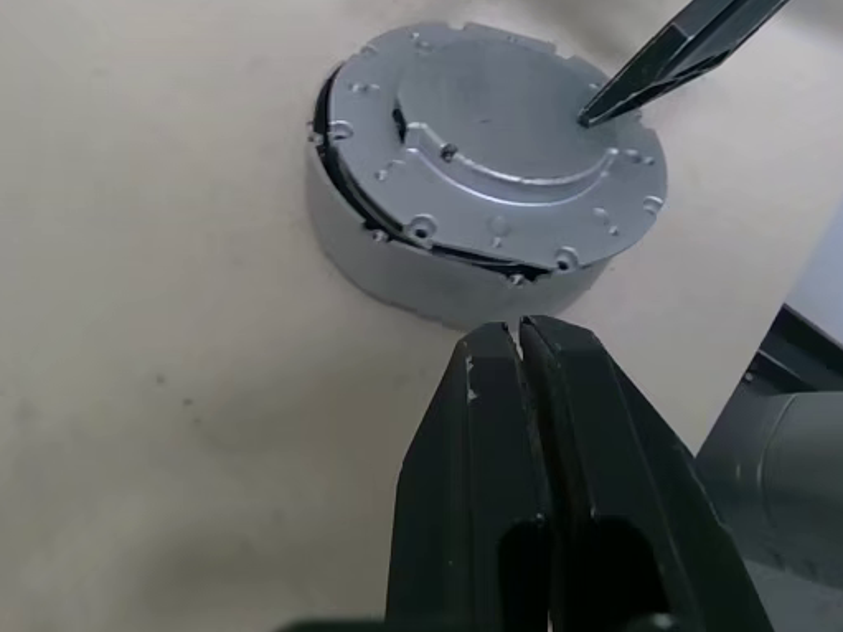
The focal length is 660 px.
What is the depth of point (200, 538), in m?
0.127
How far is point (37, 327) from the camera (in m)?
0.141
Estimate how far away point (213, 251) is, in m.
0.163
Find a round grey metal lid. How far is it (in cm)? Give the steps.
Position in the image: (454, 131)
Edge pixels: (329, 111), (665, 177)
Apparent span = √((665 - 329)² + (177 - 111)²) = 342 px
True span ≈ 8.8 cm
Distance from the camera = focal length × true span / apparent span = 660 × 8.8 / 342 = 17.0 cm
